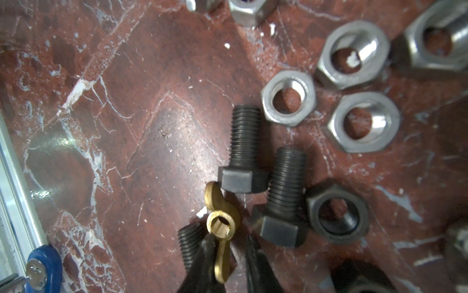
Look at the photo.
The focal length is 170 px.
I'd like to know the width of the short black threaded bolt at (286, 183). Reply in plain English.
It's about 0.6in across.
